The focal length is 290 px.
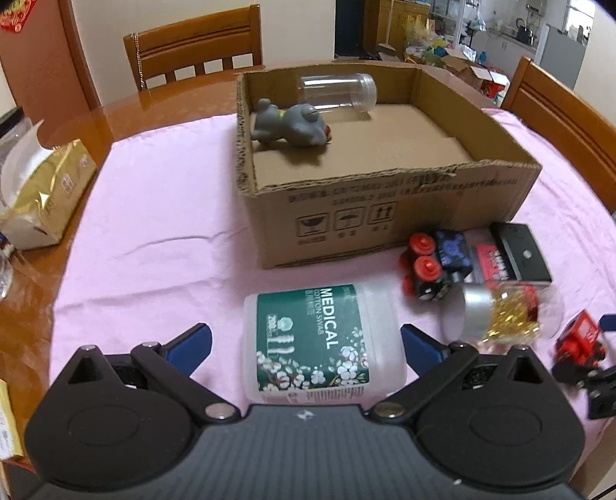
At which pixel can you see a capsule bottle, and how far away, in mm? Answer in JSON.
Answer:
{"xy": [501, 312], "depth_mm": 146}

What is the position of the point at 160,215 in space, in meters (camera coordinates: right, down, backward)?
(-0.137, -0.040, -0.245)

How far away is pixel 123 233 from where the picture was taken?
0.767ft

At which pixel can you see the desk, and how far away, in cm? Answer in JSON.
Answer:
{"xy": [77, 127], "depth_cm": 41.3}

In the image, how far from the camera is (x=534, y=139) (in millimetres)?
351

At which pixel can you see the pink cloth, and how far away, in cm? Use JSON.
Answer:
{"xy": [154, 215], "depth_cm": 24.6}

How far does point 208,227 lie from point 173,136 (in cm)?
19.1

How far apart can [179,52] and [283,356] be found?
829mm

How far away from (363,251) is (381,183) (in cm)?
6.7

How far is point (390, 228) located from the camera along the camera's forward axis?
0.659ft

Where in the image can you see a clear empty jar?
[339,92]

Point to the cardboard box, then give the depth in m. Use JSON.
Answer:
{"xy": [385, 200], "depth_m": 0.175}

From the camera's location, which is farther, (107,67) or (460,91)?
(107,67)

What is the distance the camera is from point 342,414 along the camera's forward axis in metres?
0.057

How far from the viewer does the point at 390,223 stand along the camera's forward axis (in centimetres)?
19.7

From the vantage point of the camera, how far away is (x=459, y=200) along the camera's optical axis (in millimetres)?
191

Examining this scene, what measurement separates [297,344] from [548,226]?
1.044 feet

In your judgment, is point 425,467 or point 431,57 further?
point 431,57

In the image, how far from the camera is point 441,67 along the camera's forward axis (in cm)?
245.9

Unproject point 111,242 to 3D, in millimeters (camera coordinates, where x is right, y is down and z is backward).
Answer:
(-184, -15, -228)

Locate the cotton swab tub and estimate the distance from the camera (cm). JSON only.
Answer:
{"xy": [323, 342], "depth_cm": 12.0}

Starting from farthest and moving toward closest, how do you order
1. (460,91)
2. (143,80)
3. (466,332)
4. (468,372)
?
(143,80), (460,91), (466,332), (468,372)

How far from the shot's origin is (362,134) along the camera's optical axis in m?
0.299
